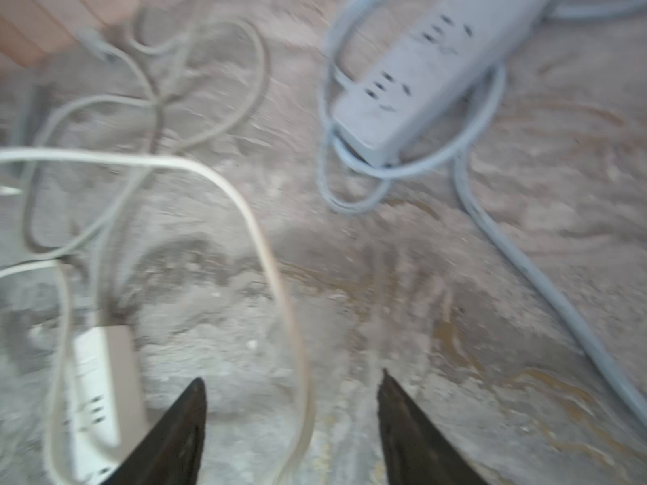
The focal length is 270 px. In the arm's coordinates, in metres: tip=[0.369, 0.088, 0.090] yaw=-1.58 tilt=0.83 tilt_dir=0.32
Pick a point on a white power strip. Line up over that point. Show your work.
White power strip: pixel (106, 413)
Where the gripper would land: (340, 367)
Error right in the image ≈ -0.160 m
Error up in the image ≈ -0.031 m
Image right, in the arm's axes = (cos(yaw), sin(yaw)) = (cos(-1.58), sin(-1.58)) = (-0.009, -1.000)
Image up, in the arm's axes = (-sin(yaw), cos(yaw)) = (1.000, -0.009)
Move = error right × image right + error up × image up = -0.160 × (-0.009, -1.000) + (-0.031) × (1.000, -0.009) = (-0.030, 0.160) m
Target = tip + move = (0.369, 0.088) + (-0.030, 0.160) = (0.339, 0.248) m
Distance to move = √((-0.030)² + 0.160²) = 0.163 m
Lined up already (within 0.02 m)? 0.163 ≥ 0.02, so no
